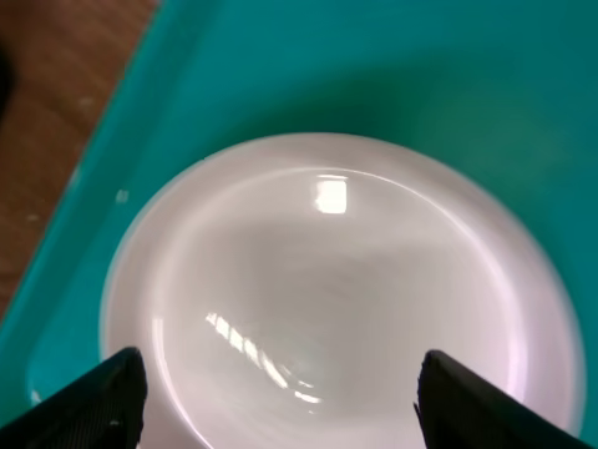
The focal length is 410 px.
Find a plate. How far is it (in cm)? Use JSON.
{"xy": [322, 260], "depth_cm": 16.9}
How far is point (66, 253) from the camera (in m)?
0.192
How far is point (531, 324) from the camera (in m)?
0.159
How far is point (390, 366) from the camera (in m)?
0.171
